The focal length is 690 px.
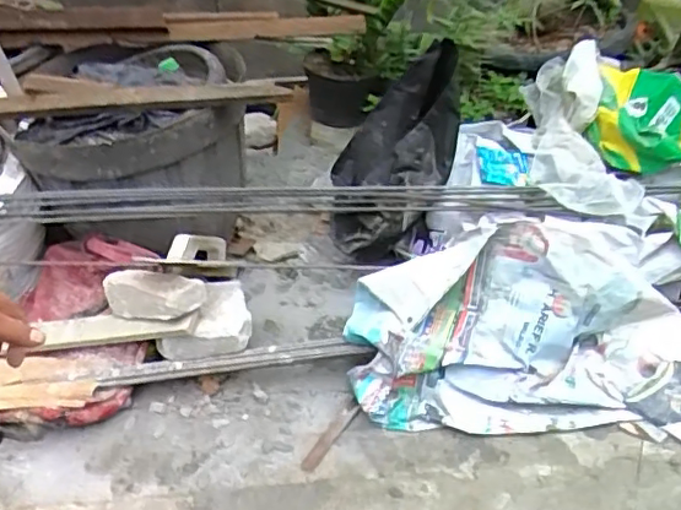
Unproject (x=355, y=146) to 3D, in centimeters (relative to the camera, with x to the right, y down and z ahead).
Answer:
(3.8, -28.1, 177.4)

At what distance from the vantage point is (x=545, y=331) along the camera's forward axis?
5.047 feet

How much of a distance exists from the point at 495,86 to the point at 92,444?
1.521m

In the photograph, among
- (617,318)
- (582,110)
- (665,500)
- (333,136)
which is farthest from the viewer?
(333,136)

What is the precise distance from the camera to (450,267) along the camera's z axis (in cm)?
157.2

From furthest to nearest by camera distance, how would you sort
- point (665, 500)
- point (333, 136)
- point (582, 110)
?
point (333, 136)
point (582, 110)
point (665, 500)

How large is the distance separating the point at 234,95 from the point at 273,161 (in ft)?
2.417

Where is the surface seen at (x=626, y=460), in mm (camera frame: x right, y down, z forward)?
(584, 420, 1389)

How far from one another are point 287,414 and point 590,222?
837mm

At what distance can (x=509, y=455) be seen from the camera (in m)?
1.411

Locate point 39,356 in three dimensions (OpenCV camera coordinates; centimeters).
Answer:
(-69.6, 23.4, 160.0)

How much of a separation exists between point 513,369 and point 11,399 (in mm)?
1120

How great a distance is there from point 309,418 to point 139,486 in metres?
0.379

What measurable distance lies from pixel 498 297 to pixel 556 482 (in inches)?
17.40

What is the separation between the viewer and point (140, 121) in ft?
5.255

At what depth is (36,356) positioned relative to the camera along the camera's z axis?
1.601 metres

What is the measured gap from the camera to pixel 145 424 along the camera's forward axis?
59.65 inches

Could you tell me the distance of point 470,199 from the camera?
1.730 m

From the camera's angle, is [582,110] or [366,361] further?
[582,110]

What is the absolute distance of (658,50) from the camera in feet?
7.598

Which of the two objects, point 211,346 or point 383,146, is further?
point 383,146

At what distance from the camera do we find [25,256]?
5.563ft

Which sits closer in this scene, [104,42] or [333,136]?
[104,42]
